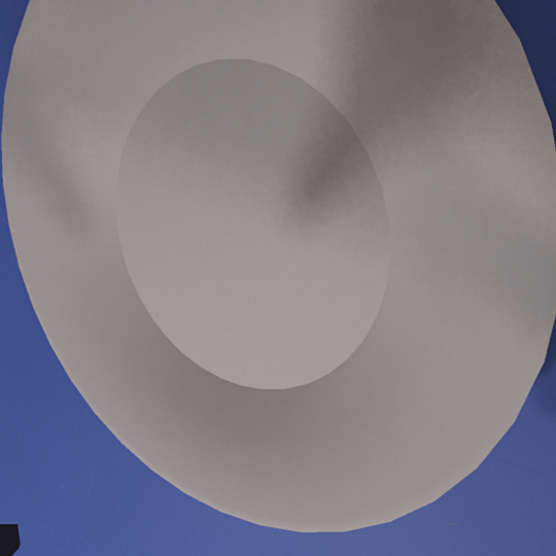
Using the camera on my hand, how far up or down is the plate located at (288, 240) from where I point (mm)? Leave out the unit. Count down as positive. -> -54
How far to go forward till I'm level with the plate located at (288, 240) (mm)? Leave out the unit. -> 35
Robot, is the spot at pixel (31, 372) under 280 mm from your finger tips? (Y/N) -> Y
